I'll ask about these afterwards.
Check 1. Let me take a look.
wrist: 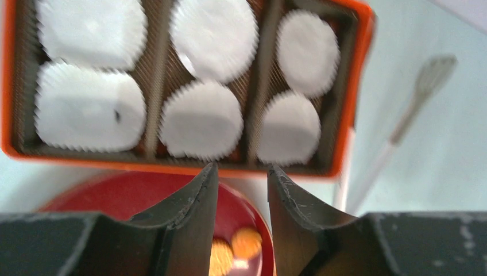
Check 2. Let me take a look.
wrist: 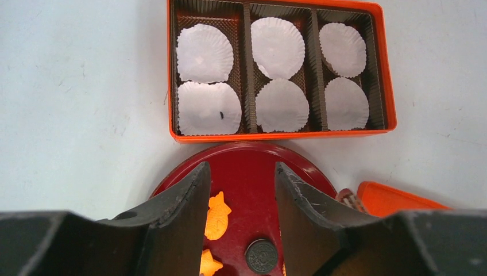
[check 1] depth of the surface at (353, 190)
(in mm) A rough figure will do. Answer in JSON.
{"value_mm": 363}
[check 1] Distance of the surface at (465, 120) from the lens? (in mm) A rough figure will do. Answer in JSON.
{"value_mm": 407}
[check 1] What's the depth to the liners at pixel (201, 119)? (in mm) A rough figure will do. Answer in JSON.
{"value_mm": 252}
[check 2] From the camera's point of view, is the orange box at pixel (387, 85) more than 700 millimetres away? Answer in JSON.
{"value": false}
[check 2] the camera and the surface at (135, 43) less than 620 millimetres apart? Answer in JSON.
{"value": true}
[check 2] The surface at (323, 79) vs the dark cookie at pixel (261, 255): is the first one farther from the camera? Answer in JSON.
{"value": true}
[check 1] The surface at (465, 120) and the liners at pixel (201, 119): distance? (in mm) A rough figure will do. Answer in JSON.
{"value_mm": 441}
